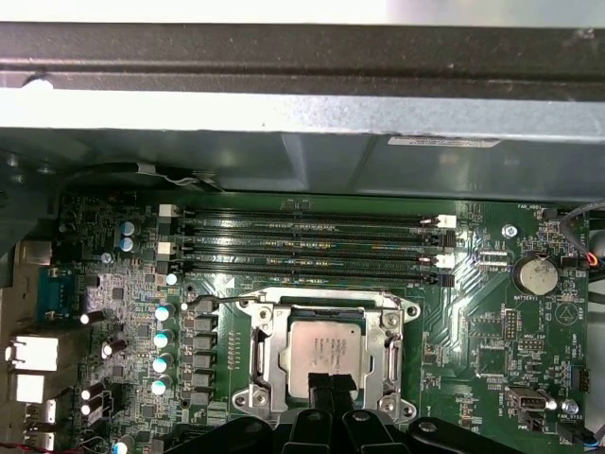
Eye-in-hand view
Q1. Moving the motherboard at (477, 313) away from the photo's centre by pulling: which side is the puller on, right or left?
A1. Right.

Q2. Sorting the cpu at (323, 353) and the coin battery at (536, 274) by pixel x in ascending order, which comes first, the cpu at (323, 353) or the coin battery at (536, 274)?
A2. The cpu.

